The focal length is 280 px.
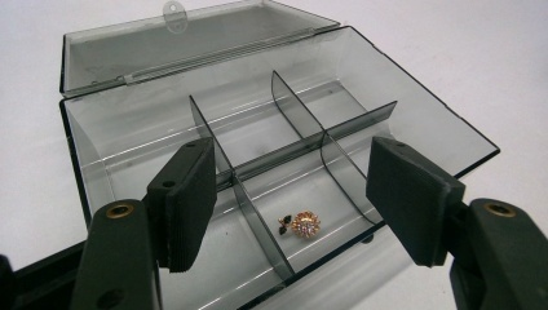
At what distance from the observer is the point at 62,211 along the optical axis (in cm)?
14.6

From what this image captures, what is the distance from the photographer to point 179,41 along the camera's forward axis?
0.755ft

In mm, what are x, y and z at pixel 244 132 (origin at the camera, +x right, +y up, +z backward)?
(-19, 15, -186)

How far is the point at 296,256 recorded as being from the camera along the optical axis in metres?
0.143

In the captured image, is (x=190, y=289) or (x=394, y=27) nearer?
(x=190, y=289)

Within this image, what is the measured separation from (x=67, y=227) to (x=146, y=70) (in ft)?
0.297

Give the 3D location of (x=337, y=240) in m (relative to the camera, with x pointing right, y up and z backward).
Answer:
(0.034, -0.046, -0.149)

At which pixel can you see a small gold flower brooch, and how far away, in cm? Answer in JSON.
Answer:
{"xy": [304, 226], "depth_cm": 14.6}

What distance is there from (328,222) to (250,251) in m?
0.046

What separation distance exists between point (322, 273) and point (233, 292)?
45 mm

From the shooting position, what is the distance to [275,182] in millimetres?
165

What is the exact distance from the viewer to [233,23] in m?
0.251

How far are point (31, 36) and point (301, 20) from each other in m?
0.216

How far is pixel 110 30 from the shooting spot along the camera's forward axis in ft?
0.768

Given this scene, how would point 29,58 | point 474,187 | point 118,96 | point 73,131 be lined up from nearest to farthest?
point 73,131
point 118,96
point 474,187
point 29,58

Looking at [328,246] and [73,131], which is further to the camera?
[328,246]

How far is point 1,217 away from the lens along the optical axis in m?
0.142

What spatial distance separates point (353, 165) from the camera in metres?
0.146
